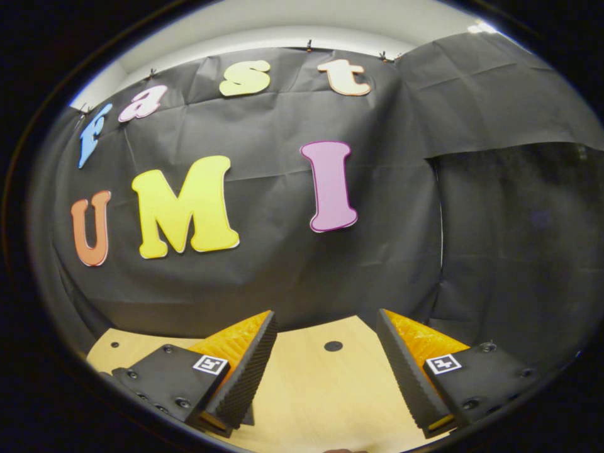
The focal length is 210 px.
sensor-to-surface at (164, 270) distance: 54 cm.
less depth (the surface at (316, 348) vs the surface at (346, 90)): The surface at (316, 348).
the surface at (443, 285) behind the surface at (249, 246) (depth): 9 cm.
estimated depth of the surface at (165, 144): 55 cm.
the surface at (360, 268) z-depth: 68 cm.
